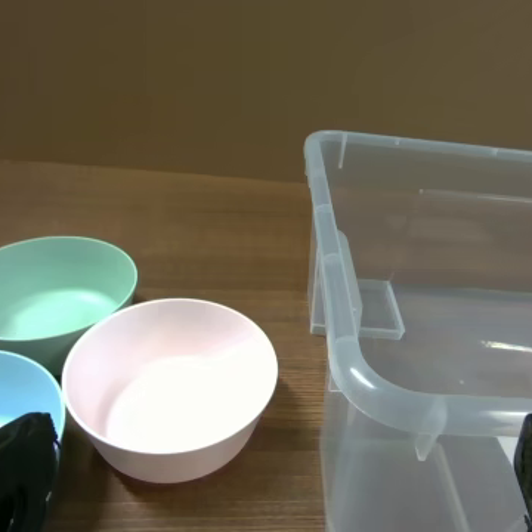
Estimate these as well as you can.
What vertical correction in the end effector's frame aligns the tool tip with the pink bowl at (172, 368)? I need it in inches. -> down 5.2 inches
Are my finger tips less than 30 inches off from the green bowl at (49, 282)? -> yes
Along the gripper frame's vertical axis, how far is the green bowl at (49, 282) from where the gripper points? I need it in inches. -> down 4.1 inches
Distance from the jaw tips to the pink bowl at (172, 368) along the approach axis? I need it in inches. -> around 7.4 inches
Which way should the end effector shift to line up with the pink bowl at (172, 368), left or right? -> left
